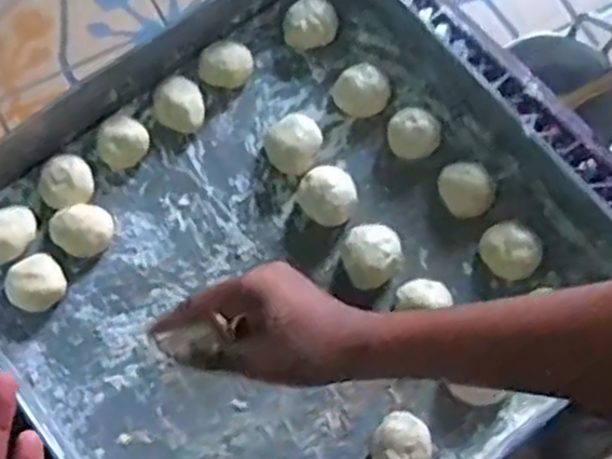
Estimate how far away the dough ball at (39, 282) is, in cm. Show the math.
Edge pixels: (3, 283), (67, 283)
Actual size ≈ 5.4 cm
Size in pixels = 67 - 3 = 64 px
Focal length ≈ 770 px
Depth = focal length * actual size / size in pixels = 770 * 5.4 / 64 = 65.0 cm
